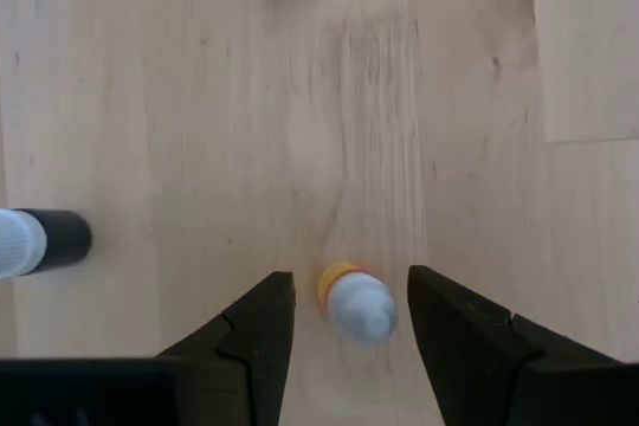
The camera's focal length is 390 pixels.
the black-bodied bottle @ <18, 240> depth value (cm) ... 9.1
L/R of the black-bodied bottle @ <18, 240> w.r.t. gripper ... left
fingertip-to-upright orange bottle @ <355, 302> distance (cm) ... 1.2
